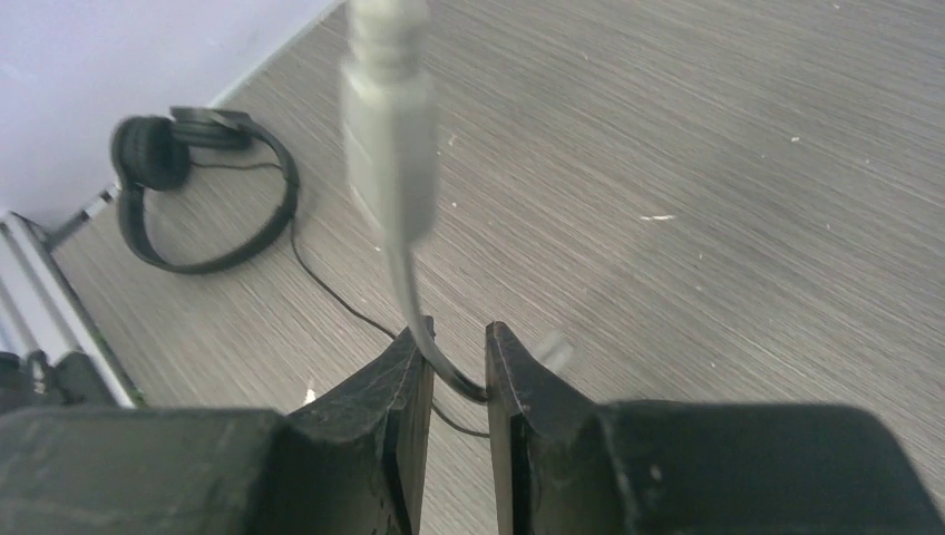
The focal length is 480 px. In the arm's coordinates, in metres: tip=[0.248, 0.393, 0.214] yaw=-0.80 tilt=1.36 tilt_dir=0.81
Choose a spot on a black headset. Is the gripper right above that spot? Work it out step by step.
Black headset: pixel (152, 139)
Spot straight below the gripper: (519, 434)
Gap right in the picture ≈ -0.303 m
Gap up in the picture ≈ 0.247 m
Picture right, in the arm's axes = (cos(yaw), sin(yaw)) = (cos(-0.80), sin(-0.80)) = (0.697, -0.717)
Picture up, in the arm's axes = (-sin(yaw), cos(yaw)) = (0.717, 0.697)
Move = gap right × picture right + gap up × picture up = -0.303 × (0.697, -0.717) + 0.247 × (0.717, 0.697) = (-0.034, 0.389) m
New position = tip + move = (0.248, 0.393) + (-0.034, 0.389) = (0.214, 0.782) m
Length of the move = √((-0.034)² + 0.389²) = 0.390 m
Lined up (within 0.02 m)? 0.390 ≥ 0.02, so no
